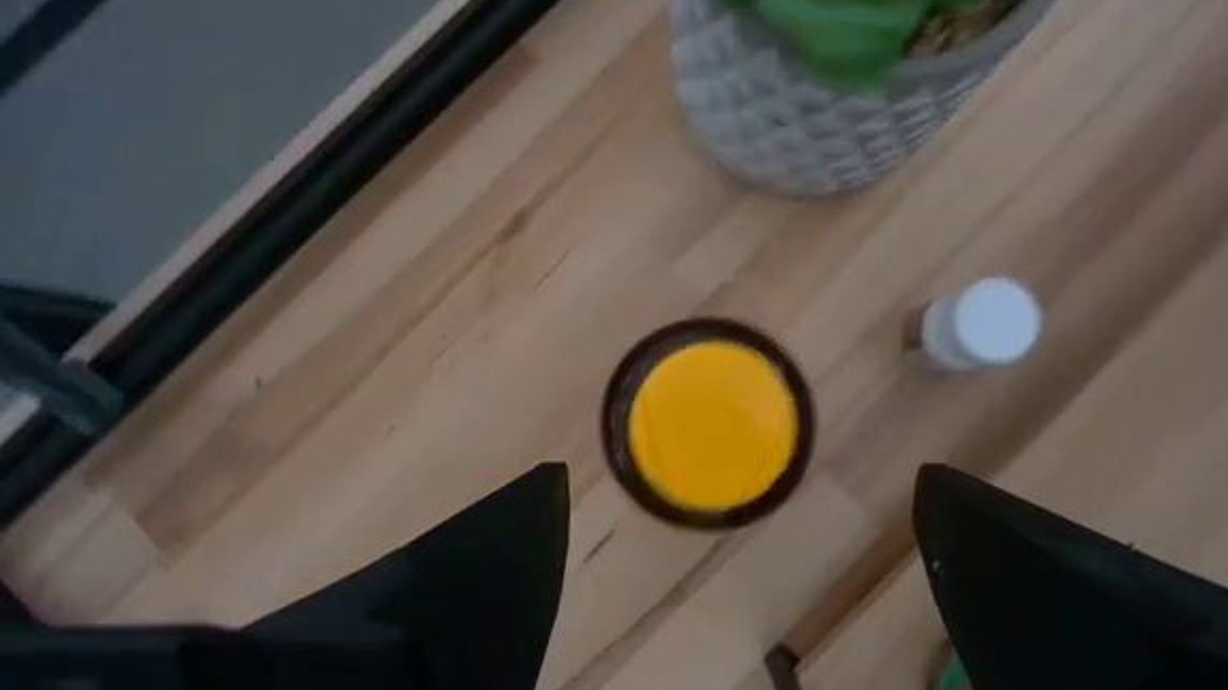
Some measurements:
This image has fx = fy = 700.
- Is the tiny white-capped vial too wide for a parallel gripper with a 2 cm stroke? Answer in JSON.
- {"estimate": true}
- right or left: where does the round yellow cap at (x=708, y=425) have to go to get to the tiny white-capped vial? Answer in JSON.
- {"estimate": "right"}
